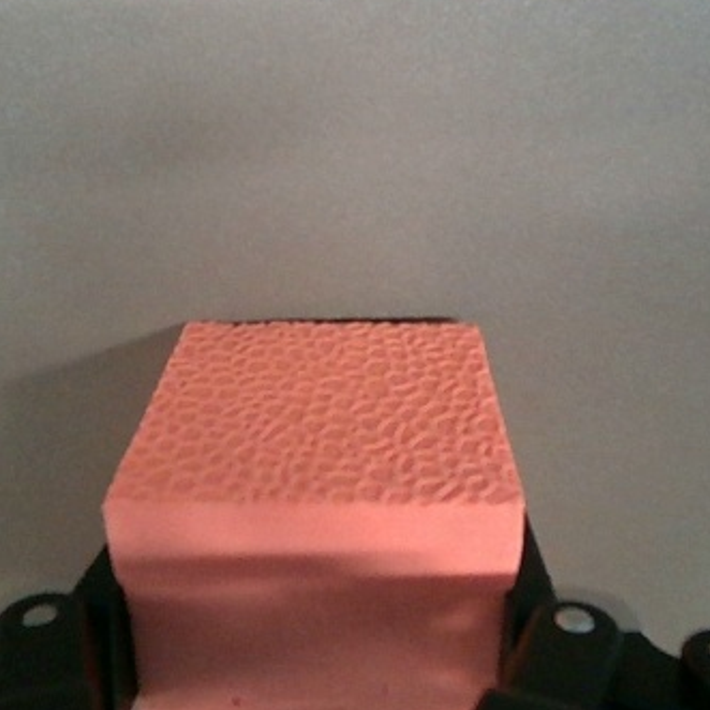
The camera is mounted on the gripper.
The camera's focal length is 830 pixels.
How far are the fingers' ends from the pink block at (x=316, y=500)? roughly 5.5 cm
